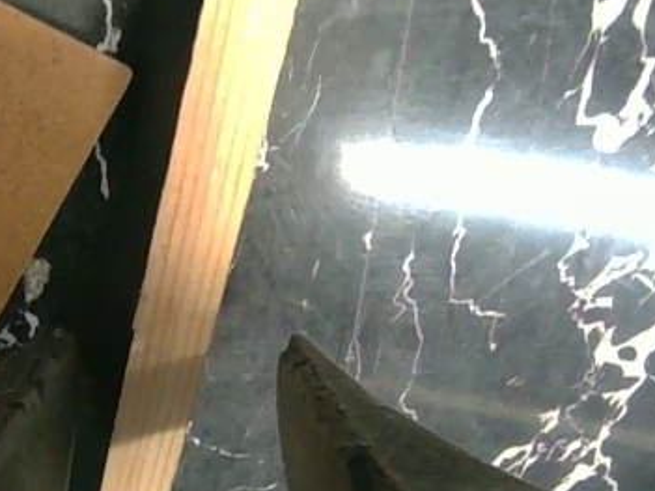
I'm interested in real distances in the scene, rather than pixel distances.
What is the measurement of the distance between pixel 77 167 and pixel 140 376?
3.8 cm

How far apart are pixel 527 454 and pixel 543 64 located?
126mm

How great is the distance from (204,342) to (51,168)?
4.1 cm

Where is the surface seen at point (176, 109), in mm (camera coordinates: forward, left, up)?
(117, 23, 20)

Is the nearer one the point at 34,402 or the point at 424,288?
the point at 34,402

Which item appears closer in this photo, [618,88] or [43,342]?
[43,342]

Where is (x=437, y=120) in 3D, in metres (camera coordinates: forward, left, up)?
(0.164, -0.021, 0.024)

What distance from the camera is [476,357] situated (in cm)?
21.1

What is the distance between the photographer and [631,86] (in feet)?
0.617

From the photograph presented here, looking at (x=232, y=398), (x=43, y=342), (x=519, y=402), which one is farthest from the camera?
(x=519, y=402)

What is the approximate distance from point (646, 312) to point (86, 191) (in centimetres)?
17.0

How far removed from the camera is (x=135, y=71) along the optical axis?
0.122 m

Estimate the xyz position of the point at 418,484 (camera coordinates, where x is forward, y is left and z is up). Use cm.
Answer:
(8.0, -0.8, -2.3)

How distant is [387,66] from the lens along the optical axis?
5.93 inches

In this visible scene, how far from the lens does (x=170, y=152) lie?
0.392ft

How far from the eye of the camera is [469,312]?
20.0 cm

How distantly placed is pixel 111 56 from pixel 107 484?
3.01 inches

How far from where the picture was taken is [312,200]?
157 millimetres

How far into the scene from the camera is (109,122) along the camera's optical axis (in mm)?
126

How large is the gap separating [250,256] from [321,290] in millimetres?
21

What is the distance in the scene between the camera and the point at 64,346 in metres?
0.128

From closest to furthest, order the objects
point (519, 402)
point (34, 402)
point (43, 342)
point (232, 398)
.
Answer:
point (34, 402)
point (43, 342)
point (232, 398)
point (519, 402)

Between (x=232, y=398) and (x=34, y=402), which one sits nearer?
(x=34, y=402)
